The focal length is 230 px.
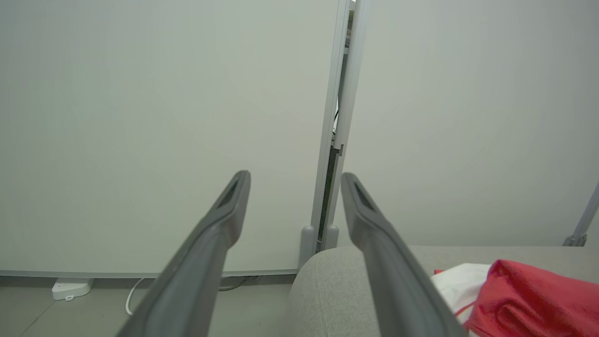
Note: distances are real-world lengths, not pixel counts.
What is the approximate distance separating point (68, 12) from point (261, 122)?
1.529 ft

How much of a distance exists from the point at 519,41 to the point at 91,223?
128.1 centimetres

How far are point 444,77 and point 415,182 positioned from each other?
31.0 cm

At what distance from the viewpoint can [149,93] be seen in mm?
523

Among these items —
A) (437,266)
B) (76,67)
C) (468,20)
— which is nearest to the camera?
(437,266)

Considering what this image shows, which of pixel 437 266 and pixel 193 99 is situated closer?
pixel 437 266

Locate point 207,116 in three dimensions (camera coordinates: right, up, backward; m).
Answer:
(-0.222, 0.123, -0.559)

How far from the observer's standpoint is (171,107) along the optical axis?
54.0cm

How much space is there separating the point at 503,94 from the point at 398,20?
404 mm

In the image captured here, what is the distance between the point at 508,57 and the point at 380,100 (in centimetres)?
39.9

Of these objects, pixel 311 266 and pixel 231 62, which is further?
pixel 231 62

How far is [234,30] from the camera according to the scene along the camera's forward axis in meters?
0.51

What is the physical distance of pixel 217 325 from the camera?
0.62 meters

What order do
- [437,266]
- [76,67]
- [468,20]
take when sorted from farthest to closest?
[468,20]
[76,67]
[437,266]

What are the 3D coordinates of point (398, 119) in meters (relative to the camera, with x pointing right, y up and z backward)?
(0.280, 0.133, -0.634)

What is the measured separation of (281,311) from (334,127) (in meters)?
0.56

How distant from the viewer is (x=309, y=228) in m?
0.70

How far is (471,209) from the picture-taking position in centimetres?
77.7

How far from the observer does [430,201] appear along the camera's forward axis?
0.74 m

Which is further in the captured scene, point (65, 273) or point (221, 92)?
point (65, 273)

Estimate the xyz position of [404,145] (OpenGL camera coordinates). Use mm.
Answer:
(310, 63, -663)

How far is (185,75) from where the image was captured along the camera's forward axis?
1.718 ft

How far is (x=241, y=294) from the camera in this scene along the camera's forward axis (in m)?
0.73
